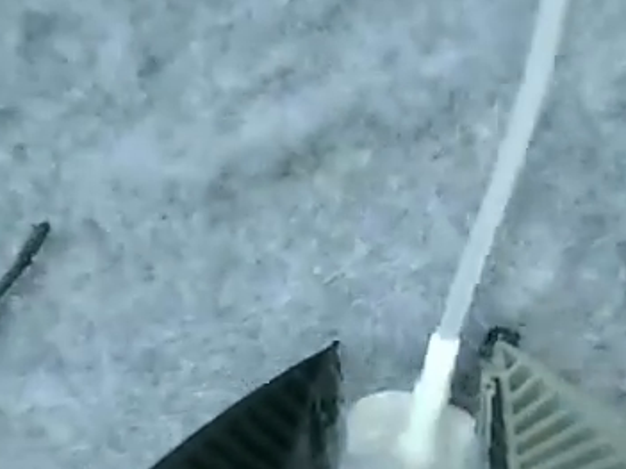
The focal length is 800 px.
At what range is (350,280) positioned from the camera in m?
0.112

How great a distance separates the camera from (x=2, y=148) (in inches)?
4.14

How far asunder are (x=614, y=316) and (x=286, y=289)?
48mm

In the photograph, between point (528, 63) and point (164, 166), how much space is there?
4.8cm

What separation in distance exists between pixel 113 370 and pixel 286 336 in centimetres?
2.6

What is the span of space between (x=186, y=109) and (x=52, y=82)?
1.6cm

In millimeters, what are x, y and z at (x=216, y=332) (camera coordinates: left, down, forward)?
(14, 14, 116)

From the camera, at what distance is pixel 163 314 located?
0.378 feet

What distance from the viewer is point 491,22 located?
9.6 centimetres

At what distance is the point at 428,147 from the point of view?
10.3 centimetres

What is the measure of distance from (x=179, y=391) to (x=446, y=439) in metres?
0.040

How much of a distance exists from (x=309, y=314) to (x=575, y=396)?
3.9 cm

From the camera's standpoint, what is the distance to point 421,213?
10.8 centimetres

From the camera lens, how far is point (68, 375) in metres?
0.120

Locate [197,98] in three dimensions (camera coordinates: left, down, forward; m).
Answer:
(0.014, -0.017, 0.102)

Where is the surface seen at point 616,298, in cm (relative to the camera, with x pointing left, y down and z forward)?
(-4.4, 0.9, 11.3)

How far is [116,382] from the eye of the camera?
12.1 centimetres

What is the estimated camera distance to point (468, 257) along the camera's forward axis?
0.110 m
